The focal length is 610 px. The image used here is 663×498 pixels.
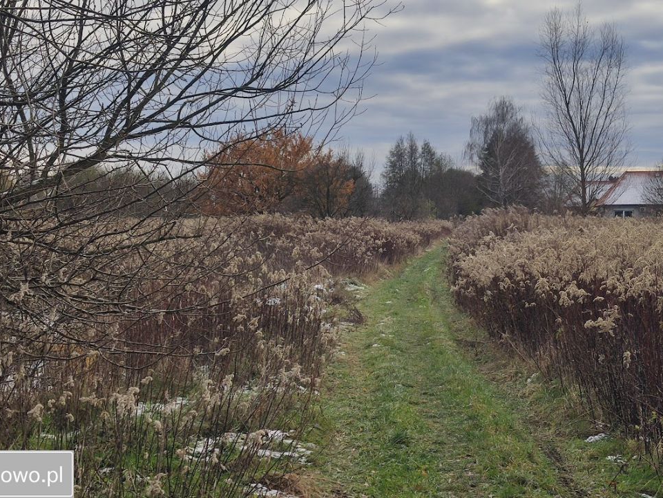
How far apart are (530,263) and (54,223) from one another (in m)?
7.09

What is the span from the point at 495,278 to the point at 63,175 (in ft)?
27.9

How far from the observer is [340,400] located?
7.53 metres

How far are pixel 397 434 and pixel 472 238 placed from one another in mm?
13893

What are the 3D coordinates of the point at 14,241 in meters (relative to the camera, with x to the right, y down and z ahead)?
(-1.66, -0.04, 3.33)

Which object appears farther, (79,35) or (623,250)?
(623,250)

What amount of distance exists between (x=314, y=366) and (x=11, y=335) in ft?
14.0

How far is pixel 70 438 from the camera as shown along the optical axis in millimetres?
4443

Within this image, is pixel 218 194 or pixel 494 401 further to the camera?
pixel 494 401

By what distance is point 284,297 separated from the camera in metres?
8.90

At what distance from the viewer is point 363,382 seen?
27.2 feet

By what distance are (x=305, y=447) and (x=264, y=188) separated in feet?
9.01

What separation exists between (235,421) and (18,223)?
9.30 ft

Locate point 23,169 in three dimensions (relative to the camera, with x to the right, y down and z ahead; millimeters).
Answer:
(-1657, -428, 3422)

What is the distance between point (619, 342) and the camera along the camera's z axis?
617 centimetres

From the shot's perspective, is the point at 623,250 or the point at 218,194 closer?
the point at 218,194

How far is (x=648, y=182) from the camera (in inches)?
1274

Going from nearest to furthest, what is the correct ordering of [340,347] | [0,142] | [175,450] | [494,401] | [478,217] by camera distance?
[0,142]
[175,450]
[494,401]
[340,347]
[478,217]

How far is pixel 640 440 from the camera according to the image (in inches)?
208

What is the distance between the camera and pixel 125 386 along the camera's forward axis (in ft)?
17.1

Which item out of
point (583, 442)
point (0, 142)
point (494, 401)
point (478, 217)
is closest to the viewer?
point (0, 142)

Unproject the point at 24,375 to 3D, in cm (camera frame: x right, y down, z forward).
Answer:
(-183, 75, 379)

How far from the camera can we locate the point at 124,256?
383cm
